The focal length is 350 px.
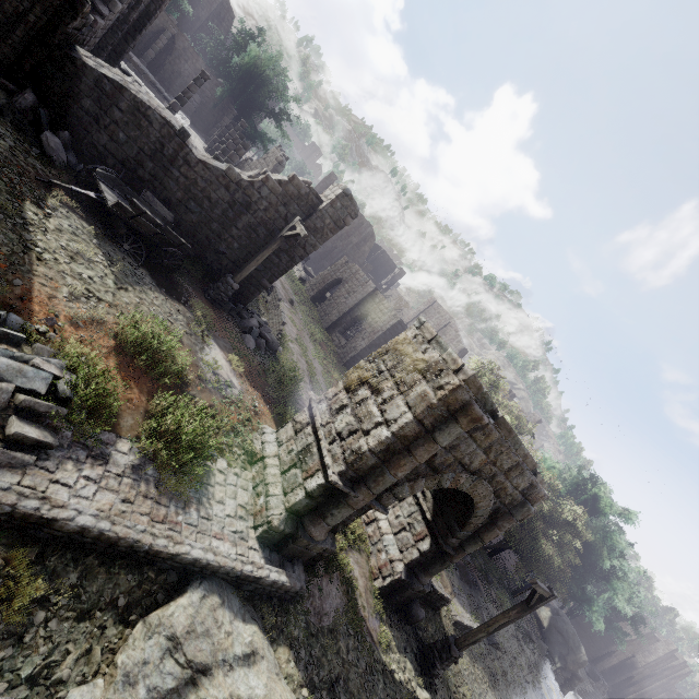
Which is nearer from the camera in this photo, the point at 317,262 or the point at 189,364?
the point at 189,364

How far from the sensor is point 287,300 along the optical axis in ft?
85.9

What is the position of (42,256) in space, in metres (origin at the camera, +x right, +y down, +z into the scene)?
(-6.47, -1.96, 7.35)

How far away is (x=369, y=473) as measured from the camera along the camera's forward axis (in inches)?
319

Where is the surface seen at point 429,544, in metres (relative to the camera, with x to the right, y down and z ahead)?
(2.58, 6.27, 11.23)

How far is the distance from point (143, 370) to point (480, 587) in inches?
998

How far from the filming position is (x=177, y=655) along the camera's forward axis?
5.49 metres

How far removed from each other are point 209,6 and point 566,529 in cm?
6119

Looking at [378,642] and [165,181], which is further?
[165,181]

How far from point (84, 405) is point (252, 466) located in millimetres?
4449

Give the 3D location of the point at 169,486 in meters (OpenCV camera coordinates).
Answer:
(-3.56, 2.72, 6.93)

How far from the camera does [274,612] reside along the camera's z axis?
7.70 m

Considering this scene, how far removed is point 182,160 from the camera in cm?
1248

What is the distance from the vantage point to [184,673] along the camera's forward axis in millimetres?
5469

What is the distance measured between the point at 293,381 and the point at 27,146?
34.7 feet

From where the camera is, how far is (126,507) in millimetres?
5949

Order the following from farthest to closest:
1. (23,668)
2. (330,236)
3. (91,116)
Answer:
(330,236)
(91,116)
(23,668)

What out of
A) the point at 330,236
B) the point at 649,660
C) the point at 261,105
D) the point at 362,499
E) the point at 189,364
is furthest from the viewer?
the point at 649,660

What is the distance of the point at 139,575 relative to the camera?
19.1ft

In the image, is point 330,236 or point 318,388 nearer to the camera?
point 330,236

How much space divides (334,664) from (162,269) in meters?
12.3

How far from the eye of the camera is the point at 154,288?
34.6 ft

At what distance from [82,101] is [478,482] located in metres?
16.3
